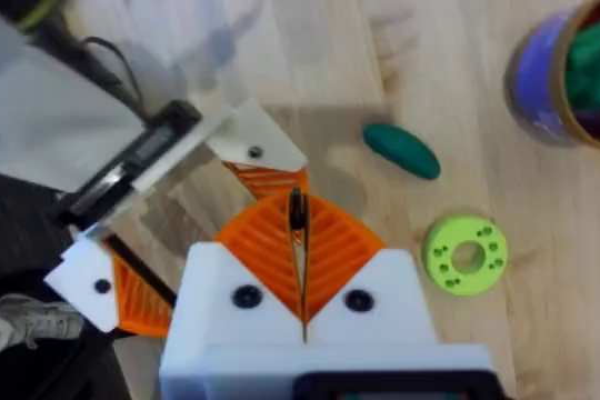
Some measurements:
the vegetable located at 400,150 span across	3.5 cm
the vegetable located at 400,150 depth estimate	40.2 cm
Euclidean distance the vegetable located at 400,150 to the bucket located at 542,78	13.4 cm
